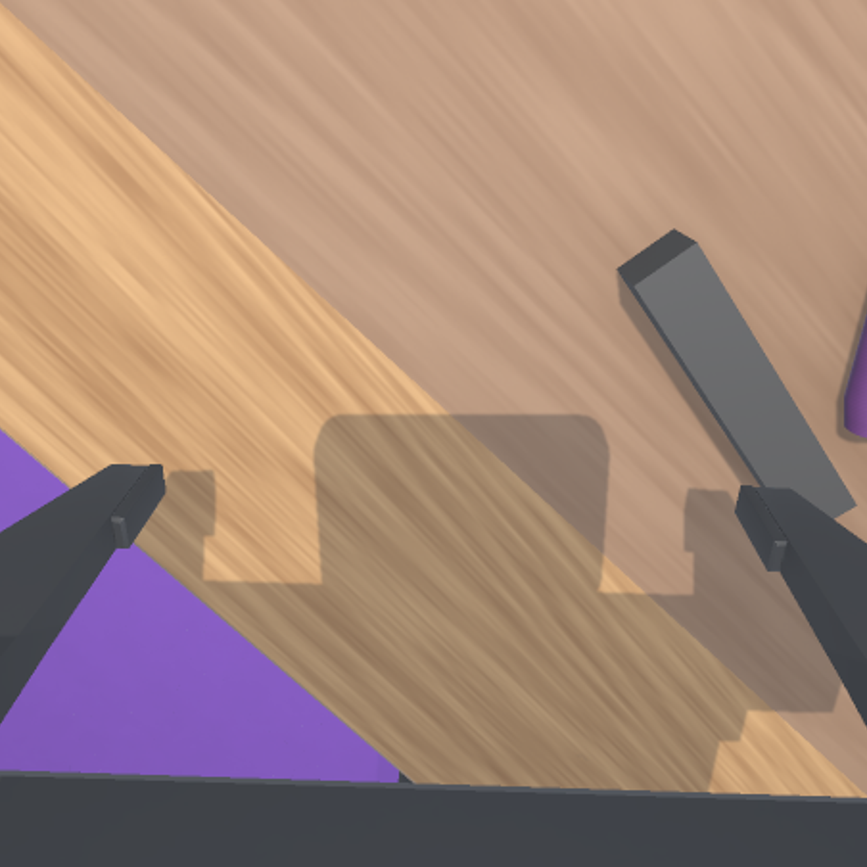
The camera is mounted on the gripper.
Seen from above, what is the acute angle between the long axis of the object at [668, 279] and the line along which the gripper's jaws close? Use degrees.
52 degrees.
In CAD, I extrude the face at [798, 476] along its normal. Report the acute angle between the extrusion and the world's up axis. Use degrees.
0 degrees.
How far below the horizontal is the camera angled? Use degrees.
65 degrees.
